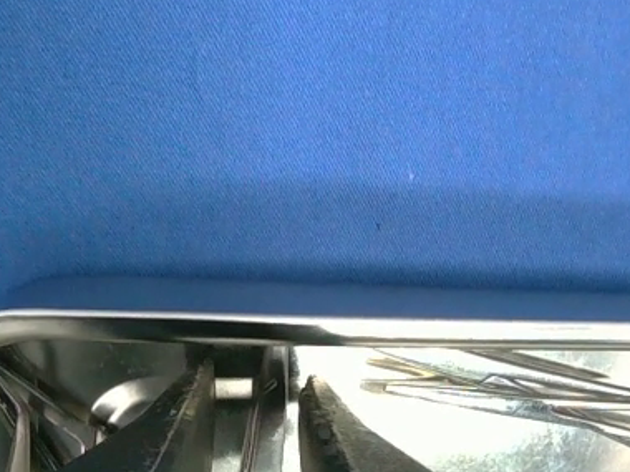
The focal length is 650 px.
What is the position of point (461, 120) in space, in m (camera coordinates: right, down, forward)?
(0.032, -0.025, 0.150)

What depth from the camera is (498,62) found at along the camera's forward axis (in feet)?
0.491

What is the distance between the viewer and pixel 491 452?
0.563 feet

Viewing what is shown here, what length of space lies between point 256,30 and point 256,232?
0.138 ft

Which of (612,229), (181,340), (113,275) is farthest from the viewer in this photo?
(612,229)

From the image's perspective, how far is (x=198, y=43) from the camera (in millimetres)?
134

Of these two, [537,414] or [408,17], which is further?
[537,414]

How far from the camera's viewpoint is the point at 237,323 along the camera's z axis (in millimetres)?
119

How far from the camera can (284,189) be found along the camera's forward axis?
5.68 inches

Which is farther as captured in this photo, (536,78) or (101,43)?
(536,78)

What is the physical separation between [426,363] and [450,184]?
4.4cm

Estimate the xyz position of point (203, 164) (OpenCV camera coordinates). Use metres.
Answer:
(-0.024, -0.015, 0.139)

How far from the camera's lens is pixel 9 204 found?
13.1 centimetres

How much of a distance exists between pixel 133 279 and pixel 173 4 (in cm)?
5.6

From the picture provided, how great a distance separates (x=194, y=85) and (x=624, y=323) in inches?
3.99

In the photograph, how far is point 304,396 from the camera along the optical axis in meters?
0.131

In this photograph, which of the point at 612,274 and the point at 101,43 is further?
the point at 612,274

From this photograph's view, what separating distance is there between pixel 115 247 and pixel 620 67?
0.121 m

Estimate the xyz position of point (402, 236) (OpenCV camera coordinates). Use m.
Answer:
(0.020, 0.000, 0.153)

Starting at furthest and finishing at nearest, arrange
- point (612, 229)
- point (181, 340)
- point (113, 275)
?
point (612, 229), point (113, 275), point (181, 340)

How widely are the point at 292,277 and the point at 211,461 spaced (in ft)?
0.152

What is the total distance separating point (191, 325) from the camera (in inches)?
4.62

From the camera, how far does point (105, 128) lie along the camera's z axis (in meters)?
0.133
